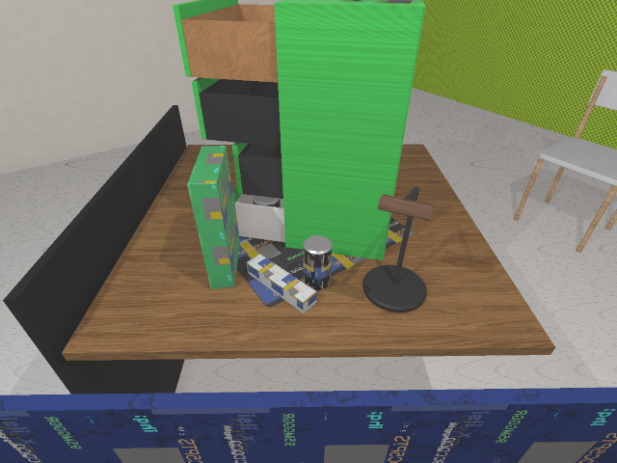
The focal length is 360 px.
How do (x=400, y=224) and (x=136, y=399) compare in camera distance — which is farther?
(x=400, y=224)

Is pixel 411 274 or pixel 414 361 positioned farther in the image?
pixel 414 361

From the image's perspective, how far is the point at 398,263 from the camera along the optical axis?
84.3cm

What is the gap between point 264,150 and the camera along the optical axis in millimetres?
1053

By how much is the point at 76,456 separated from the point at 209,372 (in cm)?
99.7

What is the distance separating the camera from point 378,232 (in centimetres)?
91.4

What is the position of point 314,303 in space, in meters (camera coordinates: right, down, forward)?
(0.014, 0.165, 0.839)

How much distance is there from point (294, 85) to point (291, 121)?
7.5 cm

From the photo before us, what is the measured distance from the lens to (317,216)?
92.3 cm

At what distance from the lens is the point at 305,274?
0.862 m

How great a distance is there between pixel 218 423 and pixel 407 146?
1.352 metres

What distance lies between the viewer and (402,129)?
0.750 metres

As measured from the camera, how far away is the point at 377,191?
33.29 inches

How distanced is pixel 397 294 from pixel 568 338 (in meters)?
1.262

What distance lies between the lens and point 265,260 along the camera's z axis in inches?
35.57

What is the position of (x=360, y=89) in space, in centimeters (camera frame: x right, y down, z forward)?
(10.2, -28.1, 72.0)

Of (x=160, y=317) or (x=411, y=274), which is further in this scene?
(x=411, y=274)
